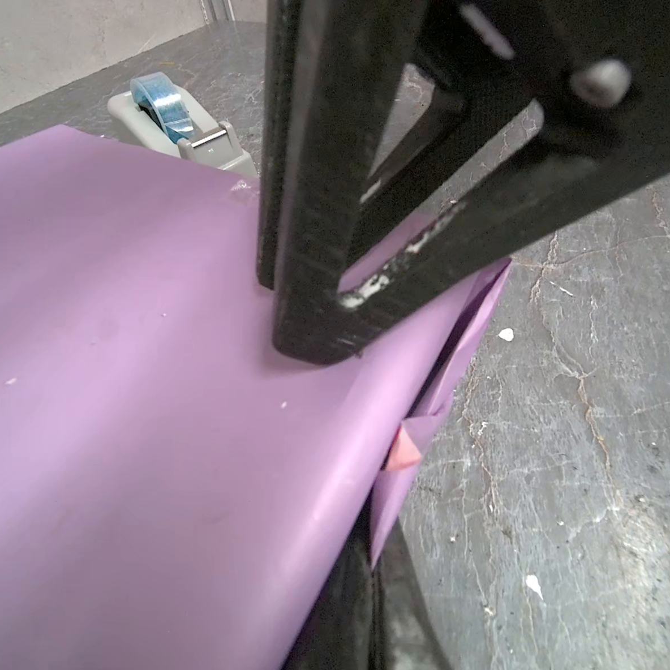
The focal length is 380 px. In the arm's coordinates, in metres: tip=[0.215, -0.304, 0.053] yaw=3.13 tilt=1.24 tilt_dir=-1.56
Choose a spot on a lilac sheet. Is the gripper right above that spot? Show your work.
Lilac sheet: at (104, 479)
Going straight down, the gripper lands at: (369, 541)
Gap right in the image ≈ -0.048 m
Gap up in the image ≈ 0.002 m
Image right, in the arm's axes = (cos(yaw), sin(yaw)) = (cos(3.13), sin(3.13)) = (-1.000, 0.012)
Image up, in the arm's axes = (-sin(yaw), cos(yaw)) = (-0.012, -1.000)
Move = gap right × image right + gap up × image up = -0.048 × (-1.000, 0.012) + 0.002 × (-0.012, -1.000) = (0.048, -0.003) m
New position = tip + move = (0.215, -0.304) + (0.048, -0.003) = (0.263, -0.307) m
Length of the move = √(0.048² + (-0.003)²) = 0.048 m
Lined up (within 0.02 m)? 0.048 ≥ 0.02, so no
